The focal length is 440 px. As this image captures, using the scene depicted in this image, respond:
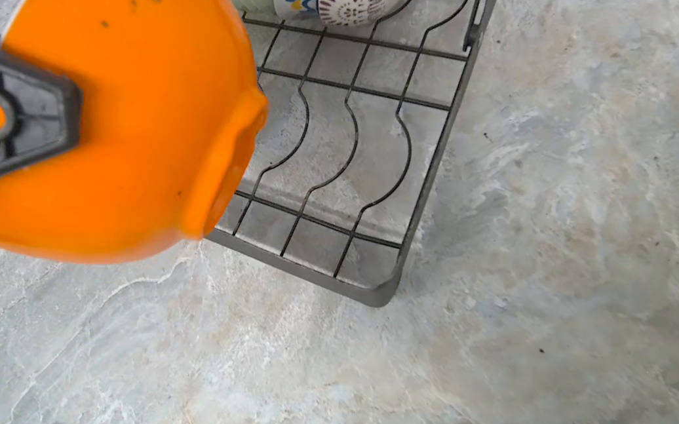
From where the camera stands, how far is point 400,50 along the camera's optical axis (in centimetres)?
33.6

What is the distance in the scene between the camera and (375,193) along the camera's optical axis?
304 millimetres

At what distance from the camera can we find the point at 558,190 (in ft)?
0.944

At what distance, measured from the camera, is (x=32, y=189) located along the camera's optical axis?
12.1 cm

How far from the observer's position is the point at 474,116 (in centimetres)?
31.2

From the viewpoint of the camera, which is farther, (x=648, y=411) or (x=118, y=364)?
(x=118, y=364)

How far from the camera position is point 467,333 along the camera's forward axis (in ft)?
0.880

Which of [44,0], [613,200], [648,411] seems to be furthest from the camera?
[613,200]

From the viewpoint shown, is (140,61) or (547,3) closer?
(140,61)

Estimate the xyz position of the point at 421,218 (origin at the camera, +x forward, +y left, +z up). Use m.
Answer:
(0.295, -0.051, -0.003)

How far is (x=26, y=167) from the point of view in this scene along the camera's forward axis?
11.5 cm

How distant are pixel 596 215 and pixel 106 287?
330 mm

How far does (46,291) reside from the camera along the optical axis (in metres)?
0.319

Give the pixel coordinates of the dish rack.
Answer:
(380,293)

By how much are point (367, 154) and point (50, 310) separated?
261 millimetres

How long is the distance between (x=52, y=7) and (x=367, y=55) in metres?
0.259

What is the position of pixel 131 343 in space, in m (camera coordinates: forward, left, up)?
(0.296, 0.147, -0.086)

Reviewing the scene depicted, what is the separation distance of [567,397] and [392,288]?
10.3 cm
